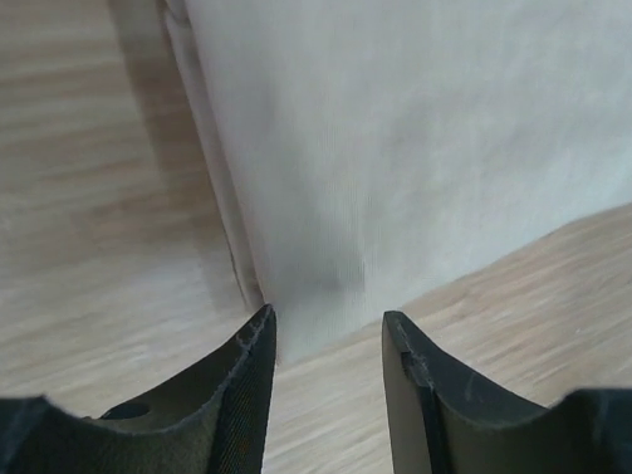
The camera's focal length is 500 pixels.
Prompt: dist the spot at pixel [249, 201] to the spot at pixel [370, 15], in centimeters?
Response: About 7.0 cm.

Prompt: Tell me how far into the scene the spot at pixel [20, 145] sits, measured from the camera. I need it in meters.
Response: About 0.141 m.

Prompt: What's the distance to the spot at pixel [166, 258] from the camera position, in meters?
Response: About 0.170 m.

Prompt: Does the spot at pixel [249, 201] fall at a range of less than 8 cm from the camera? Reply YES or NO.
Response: NO.

